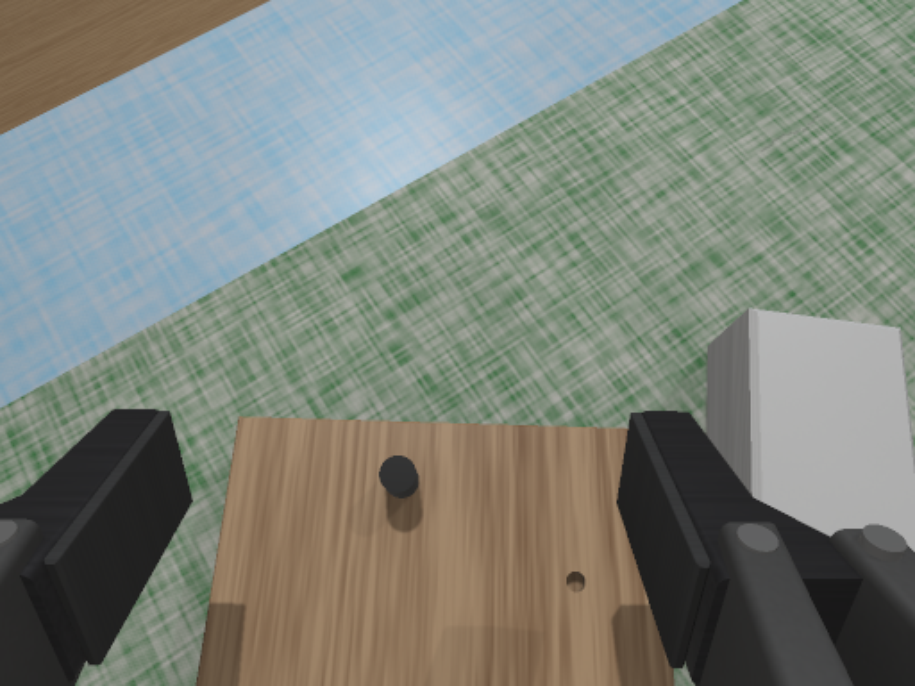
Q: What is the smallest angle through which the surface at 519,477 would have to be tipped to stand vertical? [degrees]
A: 90
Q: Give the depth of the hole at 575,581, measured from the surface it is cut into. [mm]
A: 3
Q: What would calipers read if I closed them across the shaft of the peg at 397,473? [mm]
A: 8
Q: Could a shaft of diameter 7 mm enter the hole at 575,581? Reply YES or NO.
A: NO
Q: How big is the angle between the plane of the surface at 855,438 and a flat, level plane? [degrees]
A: 0
